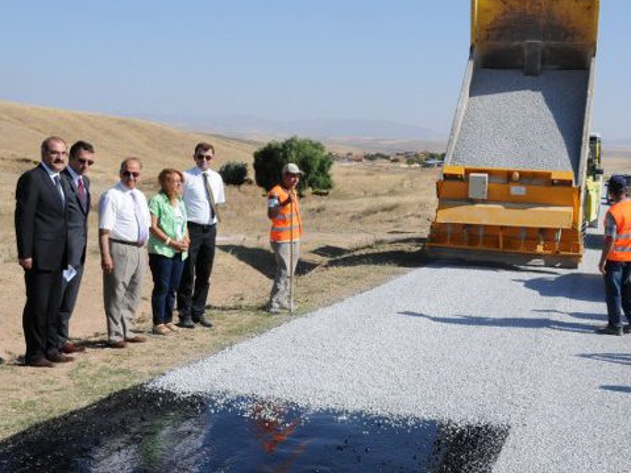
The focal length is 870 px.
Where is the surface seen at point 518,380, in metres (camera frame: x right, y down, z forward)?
(1.65, 1.16, 7.08)

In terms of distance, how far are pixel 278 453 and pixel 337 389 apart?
1.45 m

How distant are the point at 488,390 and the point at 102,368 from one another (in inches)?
125

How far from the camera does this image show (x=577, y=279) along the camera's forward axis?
13.6 metres

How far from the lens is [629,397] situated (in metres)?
6.61

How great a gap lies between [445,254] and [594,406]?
8374 millimetres

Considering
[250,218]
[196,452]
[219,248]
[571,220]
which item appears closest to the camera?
[196,452]

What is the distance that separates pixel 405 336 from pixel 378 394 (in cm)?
222

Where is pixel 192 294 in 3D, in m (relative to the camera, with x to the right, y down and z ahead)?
(-1.33, 0.63, 9.51)

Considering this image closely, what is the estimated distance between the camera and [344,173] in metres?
67.8

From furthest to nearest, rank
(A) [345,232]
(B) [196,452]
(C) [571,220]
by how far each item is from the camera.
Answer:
(A) [345,232] > (C) [571,220] > (B) [196,452]

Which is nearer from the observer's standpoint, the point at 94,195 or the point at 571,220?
the point at 571,220

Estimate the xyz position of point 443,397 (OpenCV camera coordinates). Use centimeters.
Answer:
(96, 120, 653)

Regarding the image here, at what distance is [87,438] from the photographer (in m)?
5.44

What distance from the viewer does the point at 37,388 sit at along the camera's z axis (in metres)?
6.66

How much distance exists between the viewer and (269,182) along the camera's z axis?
1920 inches

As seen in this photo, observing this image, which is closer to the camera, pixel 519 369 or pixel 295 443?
pixel 295 443

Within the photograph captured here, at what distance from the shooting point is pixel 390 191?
154ft

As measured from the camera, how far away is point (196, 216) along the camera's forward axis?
9.18 m

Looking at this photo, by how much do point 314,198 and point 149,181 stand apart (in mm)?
9207

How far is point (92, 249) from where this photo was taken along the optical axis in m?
20.7

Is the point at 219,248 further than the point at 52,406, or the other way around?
the point at 219,248

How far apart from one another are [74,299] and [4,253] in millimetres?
13969
